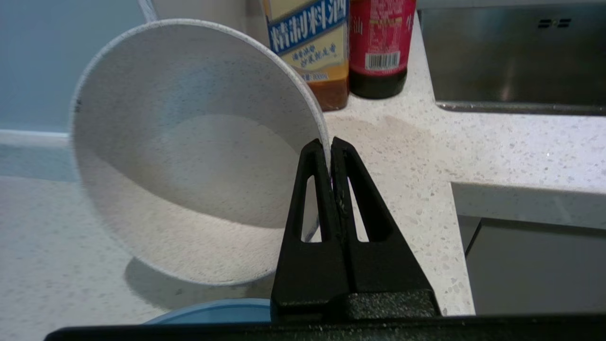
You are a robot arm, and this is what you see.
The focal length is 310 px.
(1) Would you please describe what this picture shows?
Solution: A gripper holds a pale, round container by its rim above a speckled countertop, with two bottles and a metal sink behind it and part of a blue object below.
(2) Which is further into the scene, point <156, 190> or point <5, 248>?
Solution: point <5, 248>
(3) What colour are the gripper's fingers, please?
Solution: The gripper's fingers are black.
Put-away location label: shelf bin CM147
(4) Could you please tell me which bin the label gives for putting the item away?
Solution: Bin CM147
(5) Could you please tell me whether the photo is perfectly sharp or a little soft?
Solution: The photo looks a little soft and grainy rather than perfectly sharp.
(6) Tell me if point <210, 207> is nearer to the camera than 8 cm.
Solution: no
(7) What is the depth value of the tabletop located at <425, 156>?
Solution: 26.0 cm
